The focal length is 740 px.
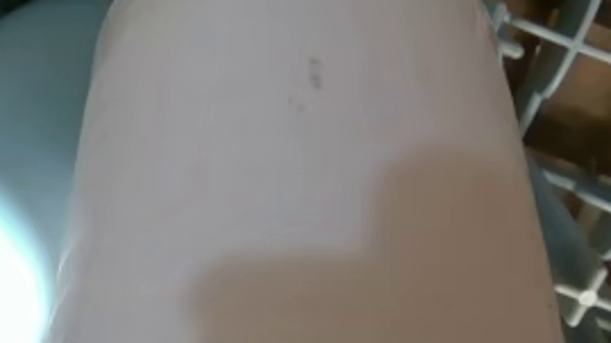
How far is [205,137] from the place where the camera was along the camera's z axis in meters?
0.078

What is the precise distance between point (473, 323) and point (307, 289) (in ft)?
0.054

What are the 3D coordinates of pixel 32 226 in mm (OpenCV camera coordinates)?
(-47, 9, 127)

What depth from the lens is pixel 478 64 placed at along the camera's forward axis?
94 millimetres

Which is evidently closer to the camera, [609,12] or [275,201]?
[275,201]

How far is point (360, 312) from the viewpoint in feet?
0.223

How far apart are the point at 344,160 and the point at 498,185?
2.0 centimetres

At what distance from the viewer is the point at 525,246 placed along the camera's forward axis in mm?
83

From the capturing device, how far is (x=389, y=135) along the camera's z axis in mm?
79

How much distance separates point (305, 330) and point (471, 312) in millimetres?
17

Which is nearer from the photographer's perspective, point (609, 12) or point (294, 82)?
point (294, 82)

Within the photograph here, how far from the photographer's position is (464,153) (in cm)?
8.2

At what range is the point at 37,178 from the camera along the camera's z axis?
0.429 ft

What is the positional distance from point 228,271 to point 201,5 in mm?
37

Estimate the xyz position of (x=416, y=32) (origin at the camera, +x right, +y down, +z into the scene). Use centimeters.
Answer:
(1.3, -1.7, 9.0)

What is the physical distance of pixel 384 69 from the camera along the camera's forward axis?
0.084 m

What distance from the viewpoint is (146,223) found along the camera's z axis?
0.249 feet

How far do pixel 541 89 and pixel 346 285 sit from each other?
14.4cm

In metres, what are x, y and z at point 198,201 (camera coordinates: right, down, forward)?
(-0.011, 0.003, 0.075)
